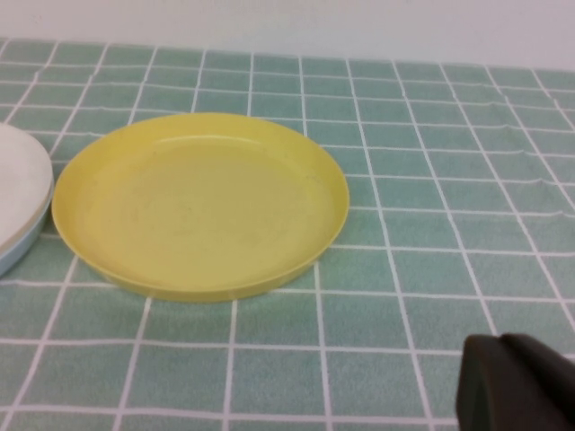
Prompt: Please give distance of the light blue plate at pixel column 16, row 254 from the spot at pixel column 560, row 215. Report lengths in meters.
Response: 0.378 meters

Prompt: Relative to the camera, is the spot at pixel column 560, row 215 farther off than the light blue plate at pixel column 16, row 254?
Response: yes

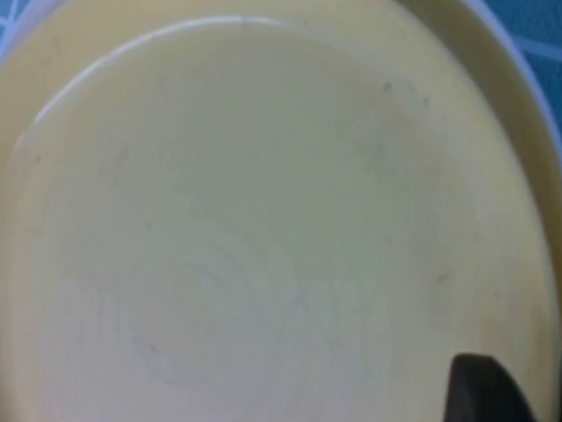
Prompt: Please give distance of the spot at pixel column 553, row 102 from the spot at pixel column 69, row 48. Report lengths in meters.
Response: 0.141 meters

